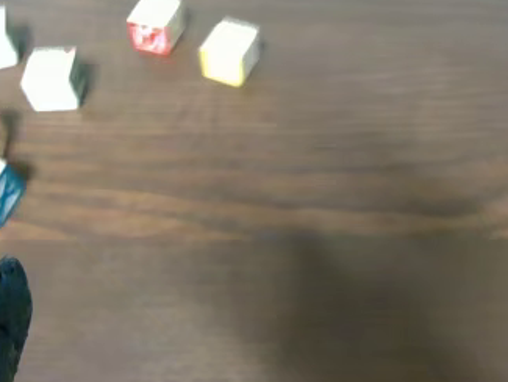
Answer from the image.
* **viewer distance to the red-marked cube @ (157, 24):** 371 millimetres
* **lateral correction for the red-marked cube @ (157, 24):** left
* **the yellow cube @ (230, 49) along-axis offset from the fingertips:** 270 millimetres
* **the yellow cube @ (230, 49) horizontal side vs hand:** left
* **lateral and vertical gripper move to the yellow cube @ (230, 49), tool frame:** left by 31 millimetres, down by 32 millimetres
